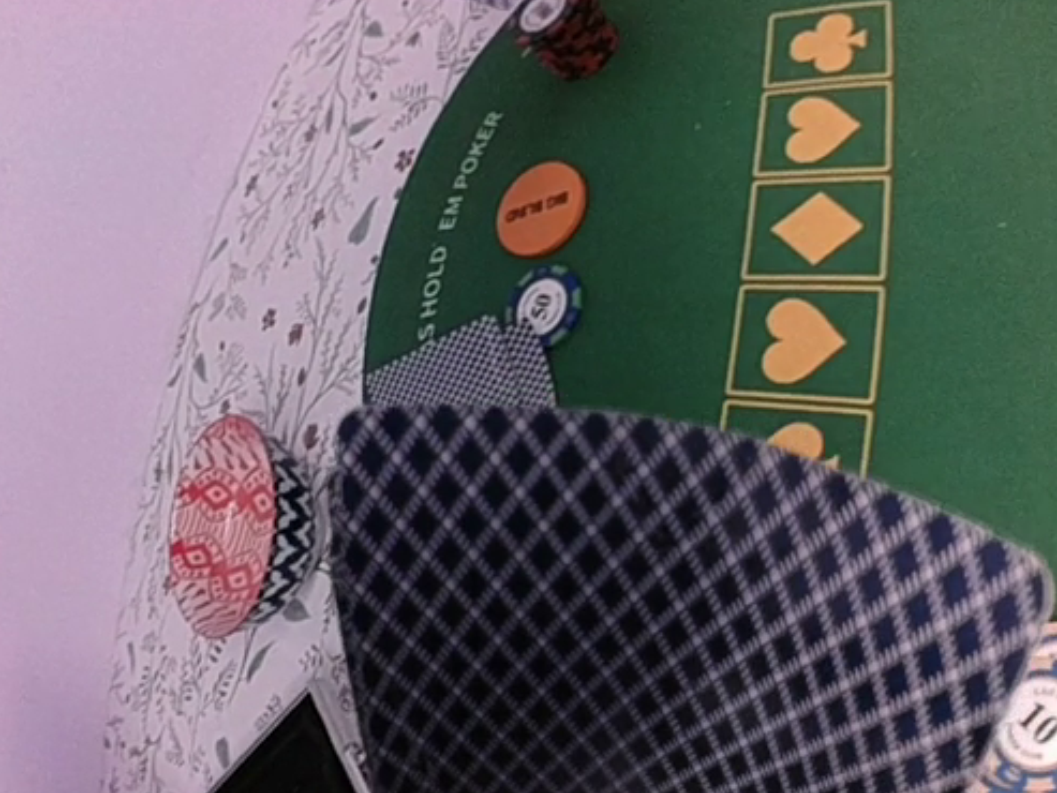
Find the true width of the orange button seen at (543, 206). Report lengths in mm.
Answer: 48 mm
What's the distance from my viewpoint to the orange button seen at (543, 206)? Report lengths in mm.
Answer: 324 mm
